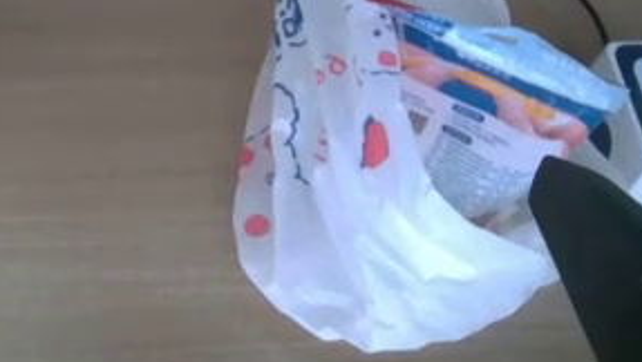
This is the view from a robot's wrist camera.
For this image, determine the depth of the surface at 466,206. I need it in millimetres. ~509 mm
ok so the surface at 79,249 and the surface at 542,1, which one is further away from the camera in this shot the surface at 542,1
I want to know how far the surface at 79,249 is from the surface at 177,132. I need it in millimetres. ~124 mm
Where along the depth axis is the surface at 177,132, counting from the camera in millimetres? ~558 mm
